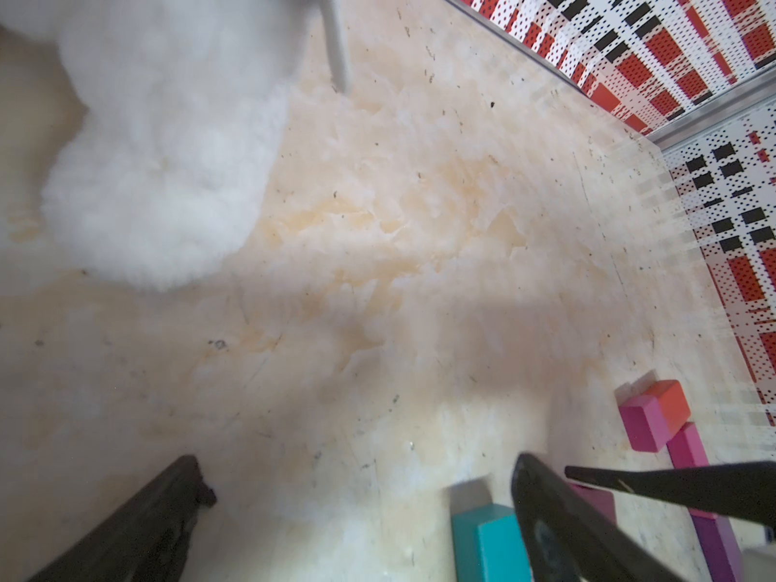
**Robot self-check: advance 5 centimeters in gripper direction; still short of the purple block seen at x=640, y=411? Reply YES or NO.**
YES

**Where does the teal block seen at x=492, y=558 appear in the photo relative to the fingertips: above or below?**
below

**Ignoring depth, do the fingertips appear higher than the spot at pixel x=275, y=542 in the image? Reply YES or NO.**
YES

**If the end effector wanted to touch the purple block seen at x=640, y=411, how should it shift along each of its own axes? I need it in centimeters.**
right by 21, down by 9 and forward by 11

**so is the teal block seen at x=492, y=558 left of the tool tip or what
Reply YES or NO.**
NO

